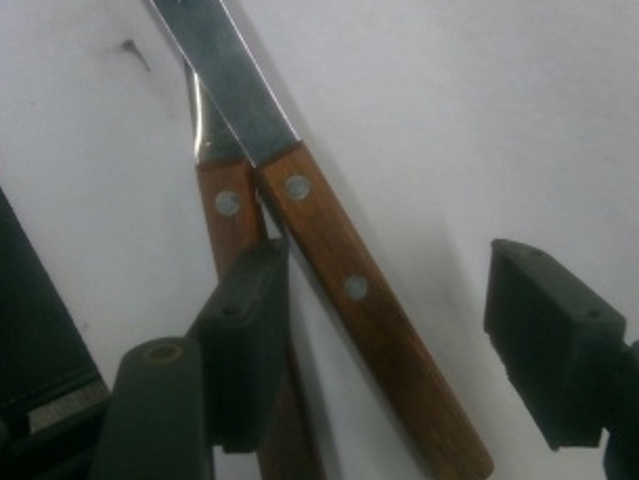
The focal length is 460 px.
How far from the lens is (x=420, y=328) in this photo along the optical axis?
0.123 m

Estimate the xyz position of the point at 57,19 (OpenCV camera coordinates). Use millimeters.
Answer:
(-65, -55, 118)

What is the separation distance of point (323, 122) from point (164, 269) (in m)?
0.057

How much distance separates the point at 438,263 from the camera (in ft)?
0.398

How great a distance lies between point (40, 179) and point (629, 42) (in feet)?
0.520

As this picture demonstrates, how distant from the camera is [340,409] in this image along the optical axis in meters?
0.125

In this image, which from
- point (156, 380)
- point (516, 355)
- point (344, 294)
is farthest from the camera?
point (344, 294)

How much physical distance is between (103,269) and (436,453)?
0.325 feet

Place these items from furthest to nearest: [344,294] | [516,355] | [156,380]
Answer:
[344,294]
[516,355]
[156,380]

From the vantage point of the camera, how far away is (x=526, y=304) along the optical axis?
3.13 inches

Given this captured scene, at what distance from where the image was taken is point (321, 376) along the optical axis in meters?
0.124

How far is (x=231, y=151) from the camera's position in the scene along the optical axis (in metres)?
0.115

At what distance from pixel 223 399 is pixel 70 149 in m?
0.085

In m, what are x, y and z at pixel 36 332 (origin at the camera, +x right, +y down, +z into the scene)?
(-0.147, 0.048, 0.246)

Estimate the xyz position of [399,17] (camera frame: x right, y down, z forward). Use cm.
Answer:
(2.1, -5.7, 11.6)

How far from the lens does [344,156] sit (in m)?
0.119

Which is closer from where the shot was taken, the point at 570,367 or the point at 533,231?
the point at 570,367

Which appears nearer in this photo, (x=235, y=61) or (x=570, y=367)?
(x=570, y=367)

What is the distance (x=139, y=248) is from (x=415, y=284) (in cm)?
7.4

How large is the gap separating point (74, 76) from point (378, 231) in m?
0.087

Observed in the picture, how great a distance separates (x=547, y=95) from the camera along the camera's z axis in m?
0.117

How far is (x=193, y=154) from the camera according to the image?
4.72 inches

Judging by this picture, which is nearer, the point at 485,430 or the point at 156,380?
the point at 156,380
